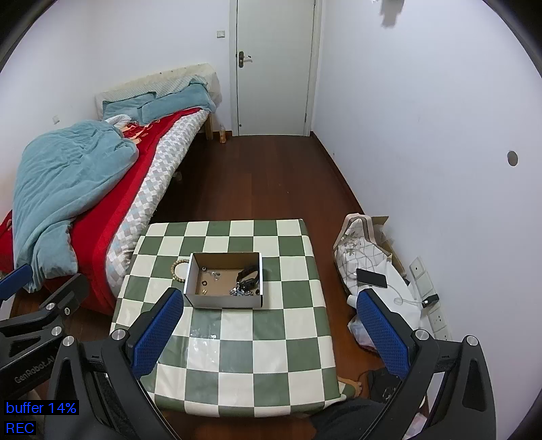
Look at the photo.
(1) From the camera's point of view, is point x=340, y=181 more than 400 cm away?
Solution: No
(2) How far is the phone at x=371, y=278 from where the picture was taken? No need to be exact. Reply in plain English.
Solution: From the lens, the phone at x=371, y=278 is about 81 cm away.
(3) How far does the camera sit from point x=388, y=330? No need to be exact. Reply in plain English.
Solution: Relative to the camera, point x=388, y=330 sits at a depth of 7 cm.
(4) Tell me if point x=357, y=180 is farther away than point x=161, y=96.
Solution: No
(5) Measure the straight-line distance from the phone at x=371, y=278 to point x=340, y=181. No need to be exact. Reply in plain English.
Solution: The distance from the phone at x=371, y=278 to point x=340, y=181 is 104 cm.
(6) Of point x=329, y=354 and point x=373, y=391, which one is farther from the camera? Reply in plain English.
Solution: Checking point x=373, y=391 against point x=329, y=354, the farther from the camera turns out to be point x=373, y=391.
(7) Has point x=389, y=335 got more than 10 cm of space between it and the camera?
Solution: No
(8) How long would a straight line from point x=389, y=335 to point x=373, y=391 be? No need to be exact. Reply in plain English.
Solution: The Euclidean distance from point x=389, y=335 to point x=373, y=391 measures 92 cm.
